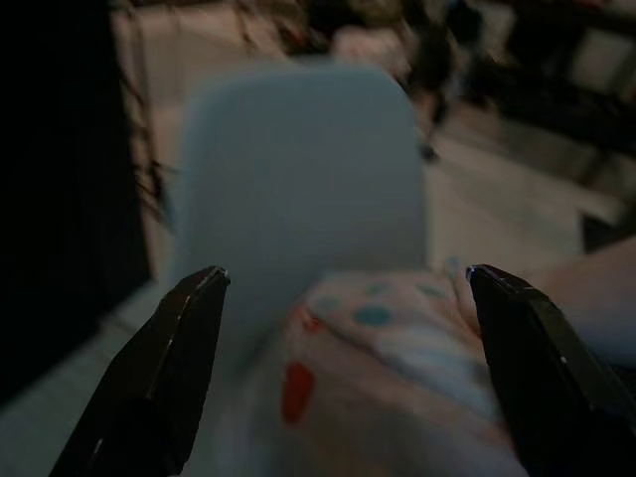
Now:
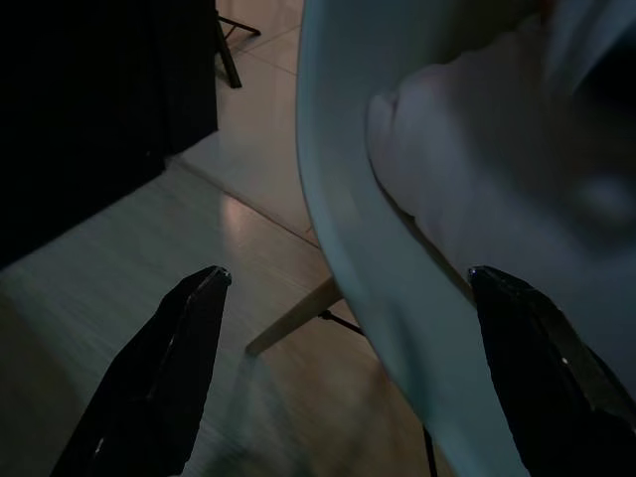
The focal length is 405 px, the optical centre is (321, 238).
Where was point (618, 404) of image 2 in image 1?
on the gripper
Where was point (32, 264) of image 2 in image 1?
out of view
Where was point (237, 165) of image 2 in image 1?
hidden
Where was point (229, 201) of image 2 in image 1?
hidden
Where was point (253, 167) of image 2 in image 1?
hidden
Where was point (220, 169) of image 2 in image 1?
hidden
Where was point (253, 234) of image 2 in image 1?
hidden
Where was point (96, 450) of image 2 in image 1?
on the gripper
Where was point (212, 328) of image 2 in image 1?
on the gripper
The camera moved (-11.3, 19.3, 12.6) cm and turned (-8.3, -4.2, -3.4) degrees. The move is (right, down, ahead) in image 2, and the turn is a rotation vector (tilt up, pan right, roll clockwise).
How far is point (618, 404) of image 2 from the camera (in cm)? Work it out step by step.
Same point in image 1: it moves with the camera, so can't triangulate
Depth ≈ 6.3 cm
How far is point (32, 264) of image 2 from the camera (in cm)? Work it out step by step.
Same point in image 1: out of view, so can't triangulate
Depth ≈ 73.2 cm
